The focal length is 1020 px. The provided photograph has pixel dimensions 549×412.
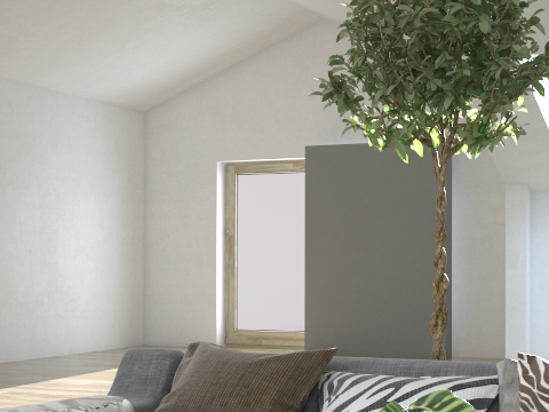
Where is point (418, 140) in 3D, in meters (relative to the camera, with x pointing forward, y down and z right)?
(3.53, -0.23, 0.50)

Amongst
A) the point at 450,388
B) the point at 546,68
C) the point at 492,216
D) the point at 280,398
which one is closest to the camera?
the point at 450,388

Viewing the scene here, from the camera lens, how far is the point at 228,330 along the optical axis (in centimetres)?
1195

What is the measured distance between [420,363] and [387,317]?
302 inches

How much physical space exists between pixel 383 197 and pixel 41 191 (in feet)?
11.5

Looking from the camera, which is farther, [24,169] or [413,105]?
[24,169]

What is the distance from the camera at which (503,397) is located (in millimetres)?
2625

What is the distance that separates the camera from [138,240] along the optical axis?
1222 centimetres

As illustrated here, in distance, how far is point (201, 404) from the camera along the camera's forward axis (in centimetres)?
289

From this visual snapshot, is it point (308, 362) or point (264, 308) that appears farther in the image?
point (264, 308)

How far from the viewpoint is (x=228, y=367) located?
9.68 feet

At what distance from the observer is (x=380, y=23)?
3.19m

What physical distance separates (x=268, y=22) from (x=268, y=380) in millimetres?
8501

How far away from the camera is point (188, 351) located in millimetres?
3218

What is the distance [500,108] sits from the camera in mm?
3143

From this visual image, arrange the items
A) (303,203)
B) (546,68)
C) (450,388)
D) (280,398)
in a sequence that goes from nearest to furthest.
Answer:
1. (450,388)
2. (280,398)
3. (546,68)
4. (303,203)

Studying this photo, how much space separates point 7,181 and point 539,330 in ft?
17.6

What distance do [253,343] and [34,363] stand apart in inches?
104

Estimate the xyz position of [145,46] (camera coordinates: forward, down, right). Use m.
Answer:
(10.65, -1.61, -1.29)

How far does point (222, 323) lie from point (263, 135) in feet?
7.32

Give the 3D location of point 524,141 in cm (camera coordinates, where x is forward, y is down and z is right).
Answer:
(846, -55, 211)

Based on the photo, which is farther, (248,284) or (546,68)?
(248,284)

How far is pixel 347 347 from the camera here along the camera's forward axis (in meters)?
10.7
